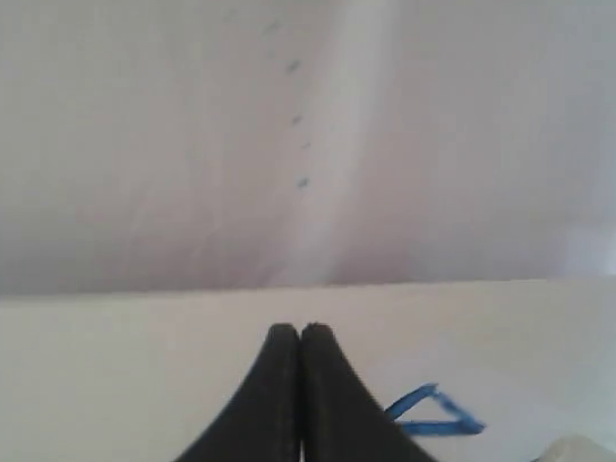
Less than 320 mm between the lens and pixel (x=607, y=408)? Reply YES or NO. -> NO
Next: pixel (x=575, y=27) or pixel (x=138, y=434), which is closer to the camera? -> pixel (x=138, y=434)
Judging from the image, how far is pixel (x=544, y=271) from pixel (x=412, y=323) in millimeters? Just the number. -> 352
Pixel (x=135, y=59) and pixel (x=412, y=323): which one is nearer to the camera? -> pixel (x=135, y=59)
